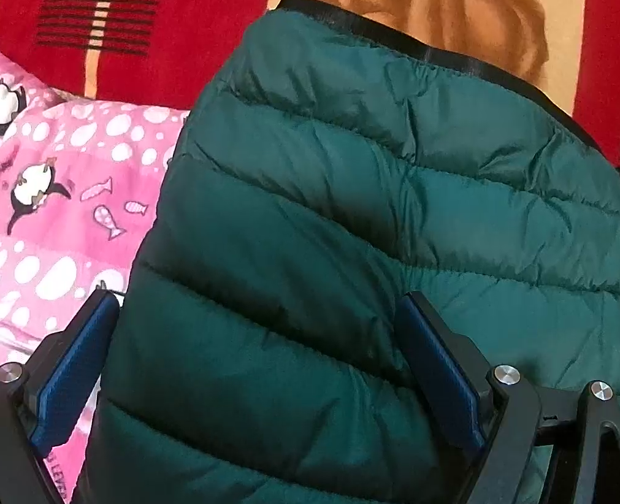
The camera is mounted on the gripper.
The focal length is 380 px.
Looking at this photo, is the spot at column 471, row 35 or the dark green quilted puffer jacket at column 416, row 215 farther from where the picture was taken? Tell me briefly.
Answer:
Probably the spot at column 471, row 35.
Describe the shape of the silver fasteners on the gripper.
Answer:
The silver fasteners are round.
What distance is there between the dark green quilted puffer jacket at column 416, row 215 and the spot at column 257, row 11? Tell me briefly.
Answer:
The distance is about 19.4cm.
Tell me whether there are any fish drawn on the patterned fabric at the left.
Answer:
Yes, small fish are drawn on it.
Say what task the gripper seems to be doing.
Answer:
Handling or folding a garment
